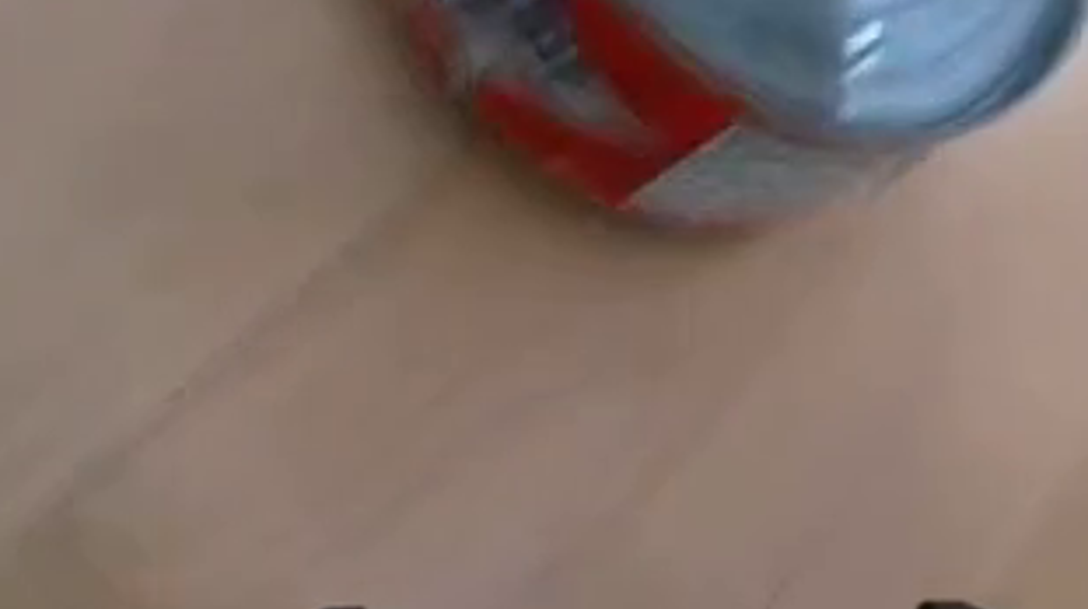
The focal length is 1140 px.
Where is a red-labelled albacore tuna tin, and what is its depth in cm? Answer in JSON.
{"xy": [718, 19], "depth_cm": 11.3}
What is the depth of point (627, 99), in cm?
11.9
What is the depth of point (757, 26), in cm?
11.4
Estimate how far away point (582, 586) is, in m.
0.134
